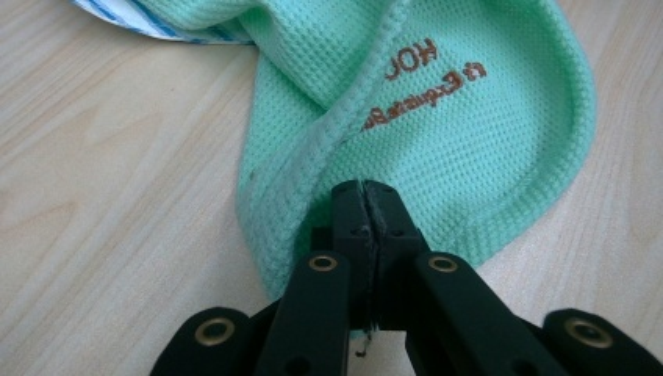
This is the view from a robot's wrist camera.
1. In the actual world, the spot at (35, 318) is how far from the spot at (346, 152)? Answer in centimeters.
about 10.6 centimeters
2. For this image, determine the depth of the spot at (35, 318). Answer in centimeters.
about 10.2 centimeters
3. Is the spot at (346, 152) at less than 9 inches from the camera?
yes
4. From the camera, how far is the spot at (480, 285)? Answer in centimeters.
about 6.3 centimeters
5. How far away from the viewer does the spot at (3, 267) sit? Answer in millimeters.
about 106 millimeters
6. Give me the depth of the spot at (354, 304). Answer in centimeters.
about 7.6 centimeters
